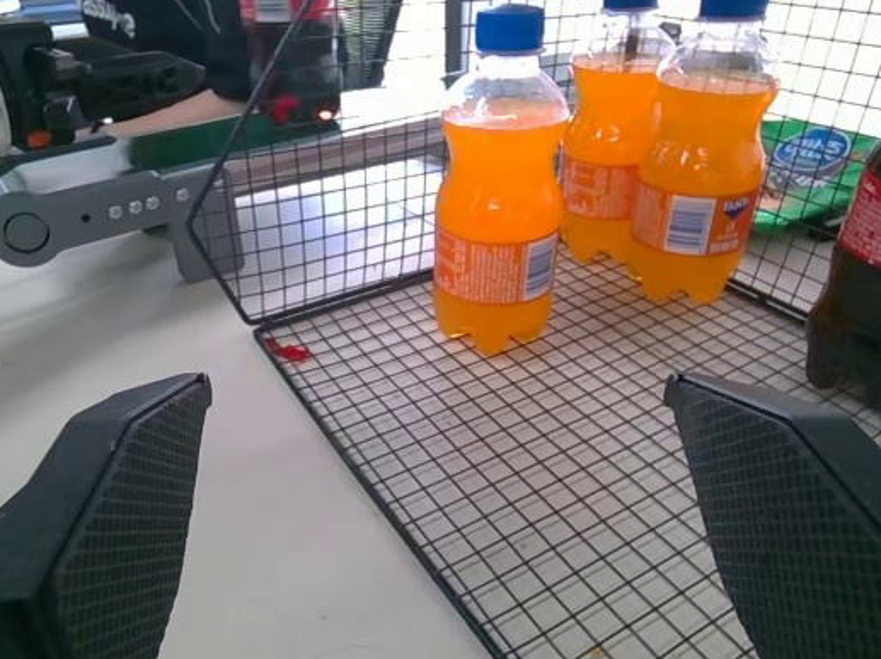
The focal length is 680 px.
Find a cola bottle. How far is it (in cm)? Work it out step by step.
Position in the image: (869, 317)
Endpoints: (867, 159), (867, 402)
Size in pixels = 402 - 159 = 243 px
True size ≈ 10.8 cm
Distance from the camera = focal length * true size / size in pixels = 680 * 10.8 / 243 = 30.2 cm
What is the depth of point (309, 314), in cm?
39.4
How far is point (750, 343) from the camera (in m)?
0.350
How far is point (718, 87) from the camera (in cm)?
32.3
